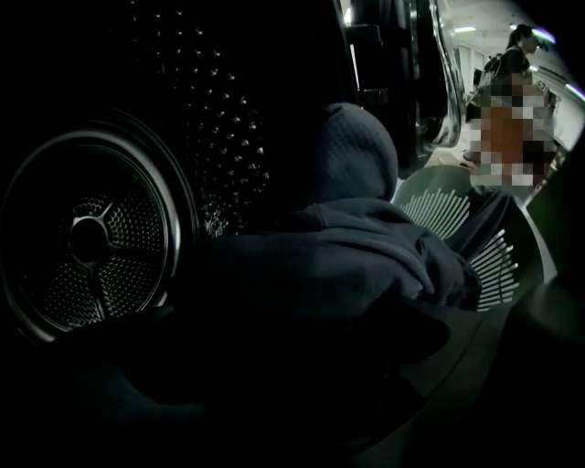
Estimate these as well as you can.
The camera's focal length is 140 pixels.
<question>What's farther from the viewpoint: the surface at 403,192 or the surface at 408,197? Return JSON.</question>
<answer>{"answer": "surface at 408,197"}</answer>
<question>Say whether the surface at 193,201 is located less than 700 millimetres from the camera that shot this. Return JSON.</question>
<answer>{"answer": true}</answer>
<question>Taking the surface at 409,197 as the reference, how far behind it is the surface at 168,221 in depth? (Unit: millimeters) Return JSON.</question>
<answer>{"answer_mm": 66}</answer>
<question>I'd like to know which is nearer the camera: the surface at 199,142 or the surface at 183,183. Return JSON.</question>
<answer>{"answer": "surface at 199,142"}</answer>
